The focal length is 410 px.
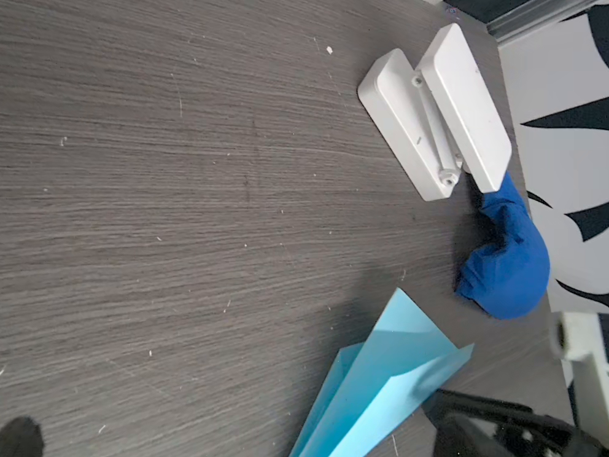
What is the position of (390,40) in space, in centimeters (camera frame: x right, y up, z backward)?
(9.1, 19.4, -46.8)

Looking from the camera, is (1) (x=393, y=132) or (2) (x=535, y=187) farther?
(2) (x=535, y=187)

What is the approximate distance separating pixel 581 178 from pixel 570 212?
4.8cm

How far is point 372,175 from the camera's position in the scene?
408 mm

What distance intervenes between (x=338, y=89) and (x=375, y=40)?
0.312ft

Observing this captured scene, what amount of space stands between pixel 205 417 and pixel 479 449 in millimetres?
198

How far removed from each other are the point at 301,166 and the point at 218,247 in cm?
10.5

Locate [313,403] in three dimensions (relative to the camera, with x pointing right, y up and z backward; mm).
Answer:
(4, -119, -314)

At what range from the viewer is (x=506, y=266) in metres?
0.476

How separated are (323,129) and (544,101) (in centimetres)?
49.0

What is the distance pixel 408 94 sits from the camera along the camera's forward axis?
0.424m

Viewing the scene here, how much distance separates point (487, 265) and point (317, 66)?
0.856 ft

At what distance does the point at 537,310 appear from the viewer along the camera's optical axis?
61.3 centimetres

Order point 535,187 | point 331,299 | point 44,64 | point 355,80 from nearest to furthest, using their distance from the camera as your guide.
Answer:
point 44,64 < point 331,299 < point 355,80 < point 535,187

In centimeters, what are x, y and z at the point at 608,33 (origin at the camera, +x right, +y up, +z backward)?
(41.4, 25.7, -64.6)

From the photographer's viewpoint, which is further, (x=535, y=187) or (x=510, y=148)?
(x=535, y=187)

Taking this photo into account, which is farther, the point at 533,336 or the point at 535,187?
the point at 535,187

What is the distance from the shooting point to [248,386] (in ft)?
0.908

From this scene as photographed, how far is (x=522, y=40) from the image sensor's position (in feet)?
2.352

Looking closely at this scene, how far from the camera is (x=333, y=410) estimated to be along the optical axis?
0.299 m

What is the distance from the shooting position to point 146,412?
22.5cm

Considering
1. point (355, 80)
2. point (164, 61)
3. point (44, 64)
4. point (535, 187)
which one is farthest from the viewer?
point (535, 187)

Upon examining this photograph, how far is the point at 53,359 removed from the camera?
7.66 inches
